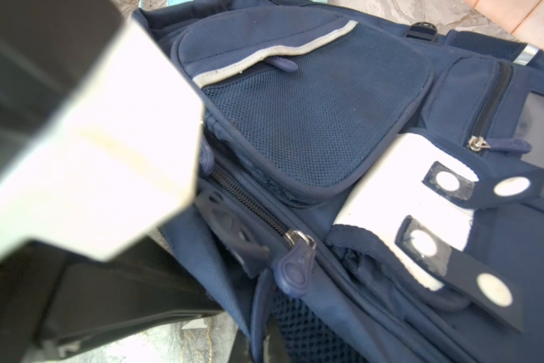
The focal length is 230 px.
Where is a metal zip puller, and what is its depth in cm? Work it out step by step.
Pixel: (292, 268)
Edge pixels: (279, 259), (312, 268)
Span in pixels = sqrt((312 - 279)^2 + (268 - 259)^2) = 34 px
Actual span: about 1.4 cm
Depth = focal length * actual span / span in pixels = 230 * 1.4 / 34 = 9.5 cm
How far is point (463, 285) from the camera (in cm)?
11.1
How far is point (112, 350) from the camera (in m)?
0.18
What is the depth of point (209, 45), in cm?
15.5
